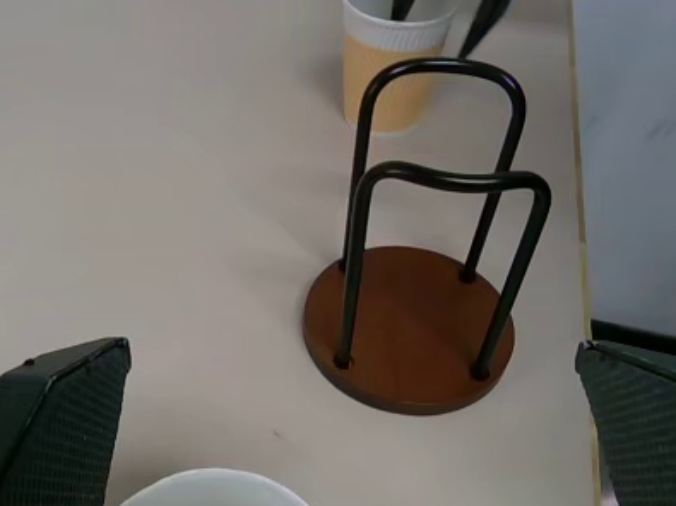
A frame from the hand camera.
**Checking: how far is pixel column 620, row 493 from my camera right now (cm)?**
9.4 cm or so.

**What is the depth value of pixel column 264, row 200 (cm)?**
40.6 cm from the camera.

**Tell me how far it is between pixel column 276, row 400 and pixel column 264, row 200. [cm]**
Estimated: 14.2 cm.

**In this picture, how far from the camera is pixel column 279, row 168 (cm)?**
I'd estimate 43.1 cm.

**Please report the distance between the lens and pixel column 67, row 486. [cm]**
I'd say 7.5 cm.

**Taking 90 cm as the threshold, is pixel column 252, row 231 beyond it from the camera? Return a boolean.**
False

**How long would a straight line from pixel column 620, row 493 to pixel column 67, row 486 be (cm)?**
7.3 cm or so.

